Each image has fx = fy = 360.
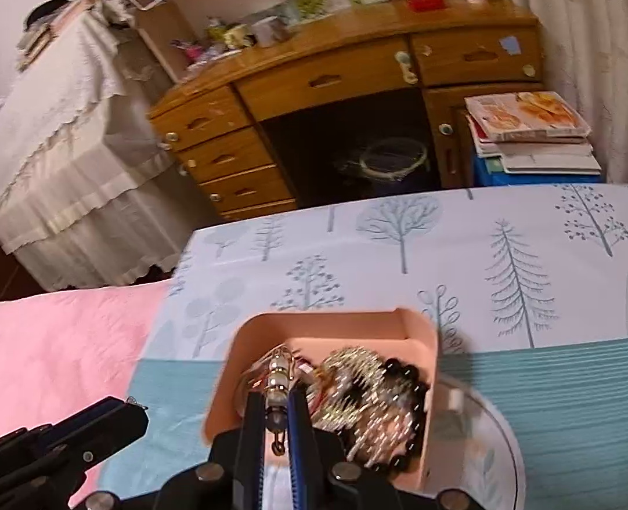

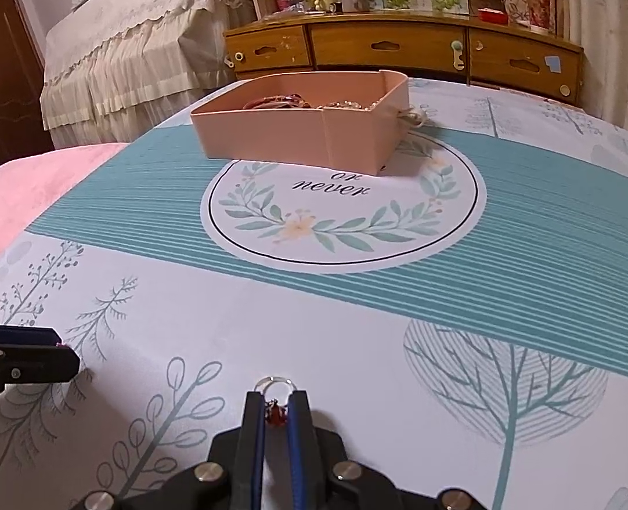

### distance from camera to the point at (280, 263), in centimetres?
18.8 centimetres

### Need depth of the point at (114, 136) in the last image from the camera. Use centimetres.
153.1 centimetres

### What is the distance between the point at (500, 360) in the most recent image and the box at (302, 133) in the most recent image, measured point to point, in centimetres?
20.1 centimetres

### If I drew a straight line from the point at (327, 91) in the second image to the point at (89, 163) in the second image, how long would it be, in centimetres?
74.3 centimetres

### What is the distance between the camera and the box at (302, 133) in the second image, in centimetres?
25.4 centimetres

